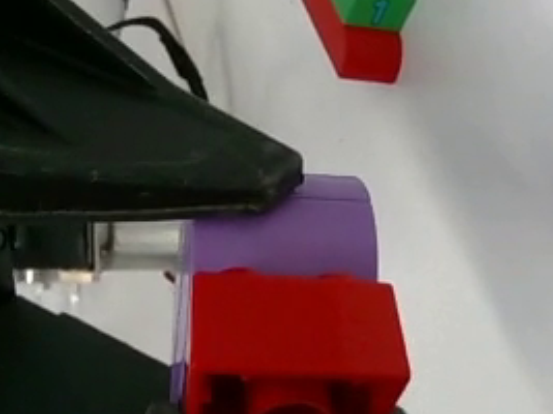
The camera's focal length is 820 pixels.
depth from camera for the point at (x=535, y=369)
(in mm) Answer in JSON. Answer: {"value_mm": 307}
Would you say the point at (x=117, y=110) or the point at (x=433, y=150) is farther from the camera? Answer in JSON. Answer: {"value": "point at (x=433, y=150)"}
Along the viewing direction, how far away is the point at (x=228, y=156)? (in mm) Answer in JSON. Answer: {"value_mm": 134}
